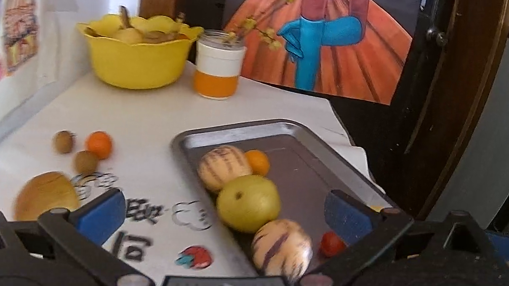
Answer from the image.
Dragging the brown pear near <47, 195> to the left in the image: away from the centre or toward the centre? away from the centre
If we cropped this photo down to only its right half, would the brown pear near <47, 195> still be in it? no
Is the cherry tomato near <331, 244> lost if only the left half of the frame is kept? yes
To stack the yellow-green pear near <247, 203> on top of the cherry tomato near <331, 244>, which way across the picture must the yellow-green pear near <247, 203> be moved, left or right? right
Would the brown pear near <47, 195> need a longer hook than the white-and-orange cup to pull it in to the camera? no
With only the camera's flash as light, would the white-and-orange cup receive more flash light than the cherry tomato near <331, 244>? no
